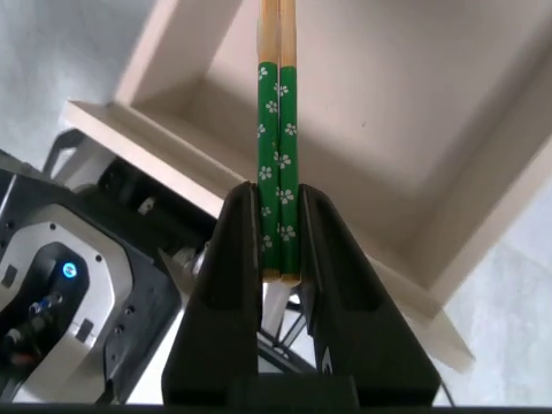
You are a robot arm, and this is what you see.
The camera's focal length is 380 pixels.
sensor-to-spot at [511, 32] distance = 42 centimeters
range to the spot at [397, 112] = 46 centimeters
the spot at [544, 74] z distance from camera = 38 centimeters
